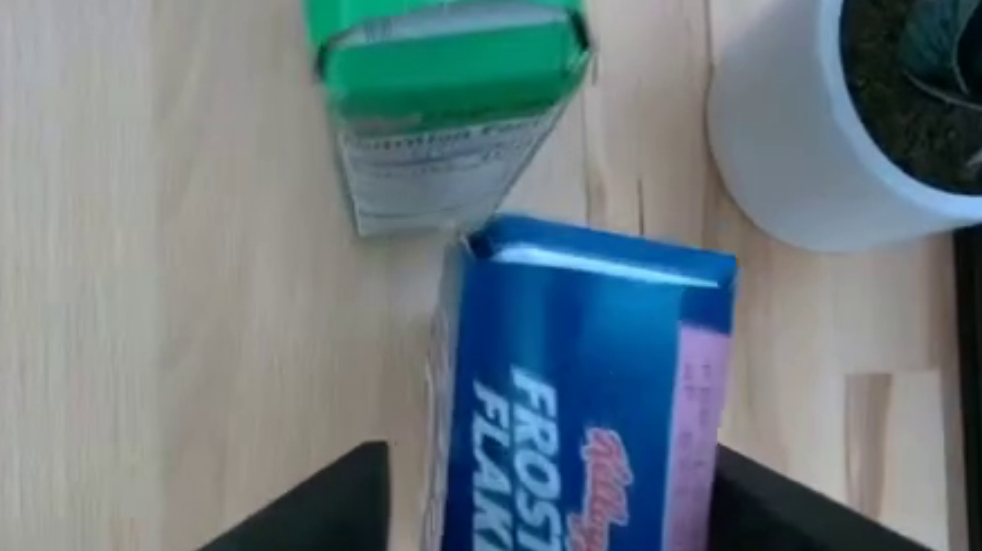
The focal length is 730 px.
To push the potted plant off the farther of the photo's left and right edges, which side of it do I poke, left or right?
Answer: Right.
Gripper's trailing side when heading for the potted plant, camera view: right or left?
Answer: Left.
